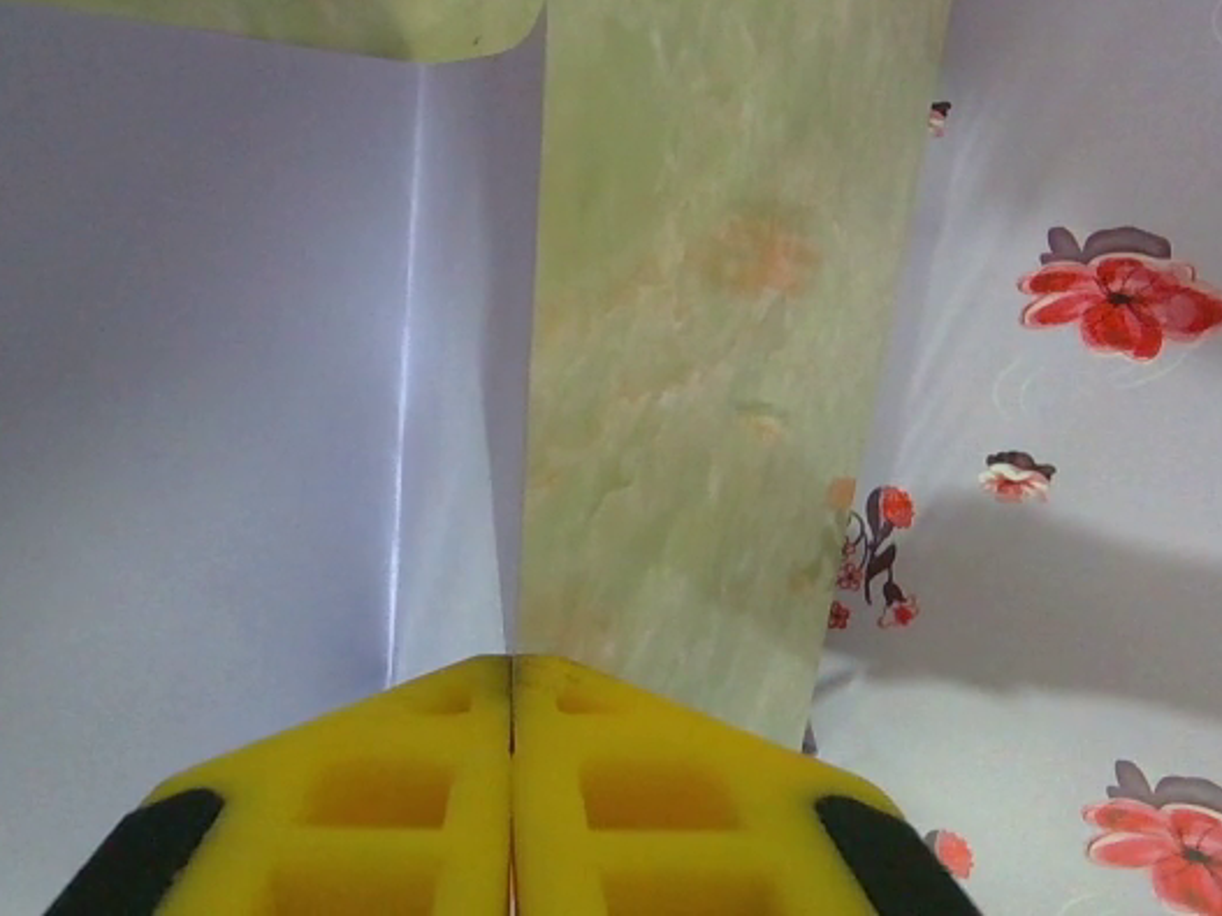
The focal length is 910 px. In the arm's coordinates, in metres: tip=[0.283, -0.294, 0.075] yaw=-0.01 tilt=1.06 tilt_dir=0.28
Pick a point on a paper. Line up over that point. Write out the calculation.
Paper: at (144, 314)
Going straight down, the gripper lands at: (131, 512)
Offset right in the image: about 0.005 m
Offset up in the image: about 0.027 m
Image right, in the arm's axes = (cos(yaw), sin(yaw)) = (cos(-0.01), sin(-0.01)) = (1.000, -0.010)
Image up, in the arm's axes = (-sin(yaw), cos(yaw)) = (0.010, 1.000)
Move = offset right * image right + offset up * image up = 0.005 * (1.000, -0.010) + 0.027 * (0.010, 1.000) = (0.005, 0.027) m
Goal = tip + move = (0.283, -0.294) + (0.005, 0.027) = (0.288, -0.267) m
Distance to move = sqrt(0.005^2 + 0.027^2) = 0.027 m
Lined up before the move (within 0.02 m)? 0.027 >= 0.02, so no
